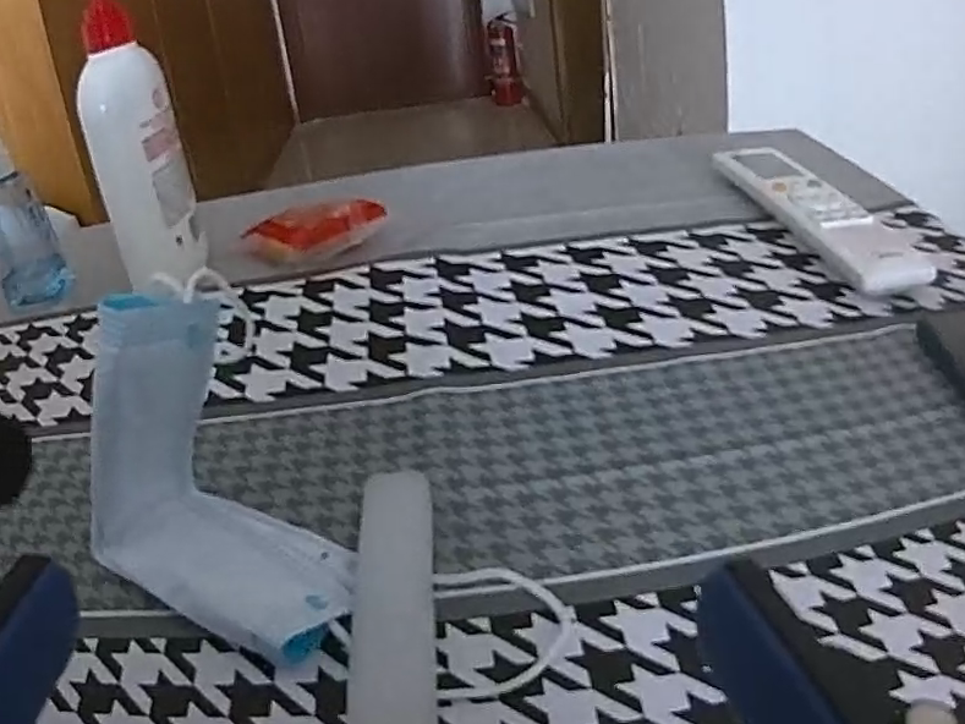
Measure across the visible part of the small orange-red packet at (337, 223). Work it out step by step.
Real size ~ 8.6 cm
Edges: (251, 251), (386, 209)
Size in pixels = sqrt((386 - 251)**2 + (251 - 209)**2) = 141 px
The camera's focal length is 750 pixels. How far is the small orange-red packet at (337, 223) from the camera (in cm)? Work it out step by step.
Depth = focal length * real size / size in pixels = 750 * 8.6 / 141 = 45.7 cm
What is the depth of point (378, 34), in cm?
363.6
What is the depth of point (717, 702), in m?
0.166
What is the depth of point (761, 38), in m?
1.164
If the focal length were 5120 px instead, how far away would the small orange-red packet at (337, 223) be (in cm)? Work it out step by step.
Depth = focal length * real size / size in pixels = 5120 * 8.6 / 141 = 312.3 cm
